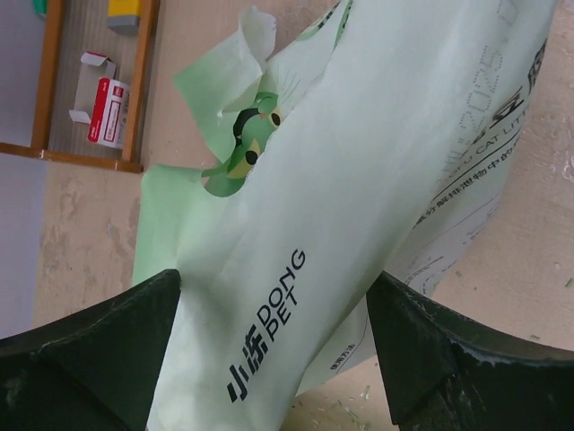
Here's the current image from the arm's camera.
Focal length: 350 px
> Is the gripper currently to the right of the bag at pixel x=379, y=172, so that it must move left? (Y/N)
N
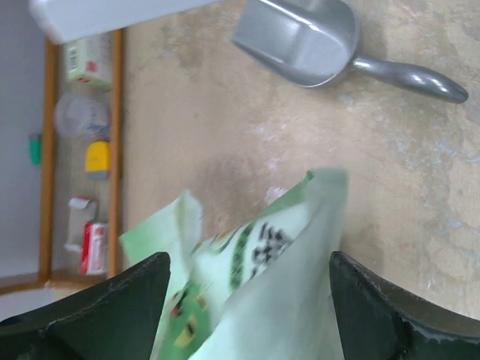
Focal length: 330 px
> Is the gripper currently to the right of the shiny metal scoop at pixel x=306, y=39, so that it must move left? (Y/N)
N
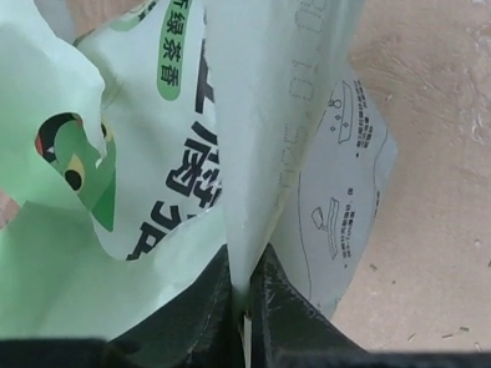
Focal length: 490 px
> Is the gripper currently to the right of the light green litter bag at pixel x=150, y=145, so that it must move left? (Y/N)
Y
